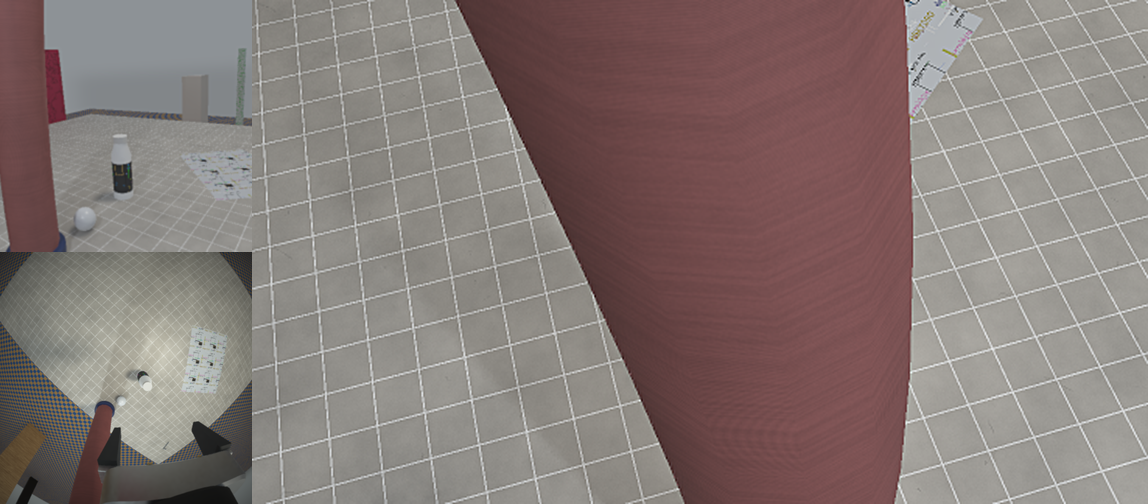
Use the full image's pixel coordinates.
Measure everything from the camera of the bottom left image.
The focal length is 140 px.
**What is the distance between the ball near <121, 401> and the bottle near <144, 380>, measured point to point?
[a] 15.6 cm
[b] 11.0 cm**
[a]

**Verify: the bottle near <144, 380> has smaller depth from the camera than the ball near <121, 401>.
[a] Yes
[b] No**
[a]

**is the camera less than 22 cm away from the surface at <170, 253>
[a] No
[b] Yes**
[a]

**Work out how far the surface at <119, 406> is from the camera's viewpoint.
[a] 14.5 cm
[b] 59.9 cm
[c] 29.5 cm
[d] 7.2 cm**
[b]

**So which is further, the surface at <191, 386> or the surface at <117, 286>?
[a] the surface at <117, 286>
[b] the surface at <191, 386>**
[b]

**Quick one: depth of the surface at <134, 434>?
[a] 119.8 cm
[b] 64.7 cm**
[b]

